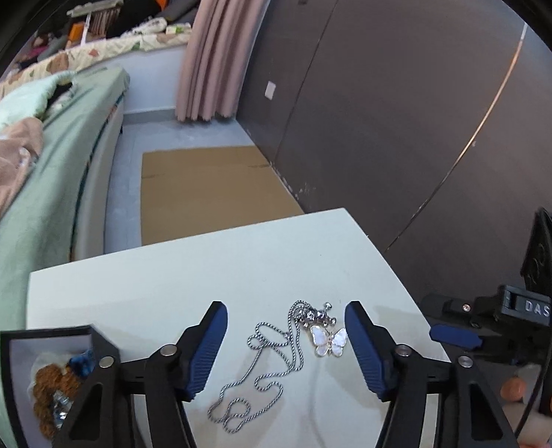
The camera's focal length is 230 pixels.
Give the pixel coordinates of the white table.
(208,270)
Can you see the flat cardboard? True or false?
true
